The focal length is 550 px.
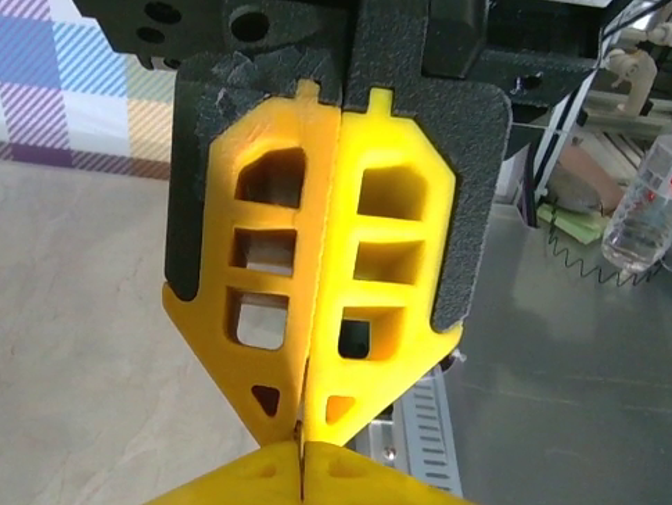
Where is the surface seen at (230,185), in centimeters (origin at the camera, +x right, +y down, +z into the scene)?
(-1.6, -1.0, 8.4)

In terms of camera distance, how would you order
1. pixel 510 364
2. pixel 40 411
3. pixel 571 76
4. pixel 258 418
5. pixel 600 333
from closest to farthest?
pixel 258 418 < pixel 571 76 < pixel 40 411 < pixel 510 364 < pixel 600 333

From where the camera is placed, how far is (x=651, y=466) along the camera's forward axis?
1.536 ft

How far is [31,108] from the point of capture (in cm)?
73.2

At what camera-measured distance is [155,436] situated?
1.349 ft

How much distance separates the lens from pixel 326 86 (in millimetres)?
83

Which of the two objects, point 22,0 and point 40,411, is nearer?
point 40,411

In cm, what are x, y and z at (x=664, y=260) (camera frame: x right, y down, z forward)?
(41.0, 1.0, 70.7)

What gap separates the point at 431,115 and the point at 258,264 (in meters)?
0.038

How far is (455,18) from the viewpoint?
83 millimetres

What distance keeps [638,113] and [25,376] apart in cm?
118.2

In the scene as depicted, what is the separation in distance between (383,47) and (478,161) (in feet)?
0.074

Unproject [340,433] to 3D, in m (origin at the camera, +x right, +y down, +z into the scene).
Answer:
(0.001, 0.031, 0.094)

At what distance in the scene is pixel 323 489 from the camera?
0.239 ft

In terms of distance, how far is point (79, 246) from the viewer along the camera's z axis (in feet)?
1.894

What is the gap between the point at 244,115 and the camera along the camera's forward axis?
0.082m

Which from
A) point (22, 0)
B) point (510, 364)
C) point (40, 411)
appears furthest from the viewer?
point (22, 0)

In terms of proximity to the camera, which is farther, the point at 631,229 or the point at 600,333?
the point at 631,229

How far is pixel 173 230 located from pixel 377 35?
43 millimetres

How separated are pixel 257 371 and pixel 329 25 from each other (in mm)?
56

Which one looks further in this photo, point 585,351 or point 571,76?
point 585,351

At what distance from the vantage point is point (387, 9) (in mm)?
82

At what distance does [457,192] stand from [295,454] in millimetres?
48
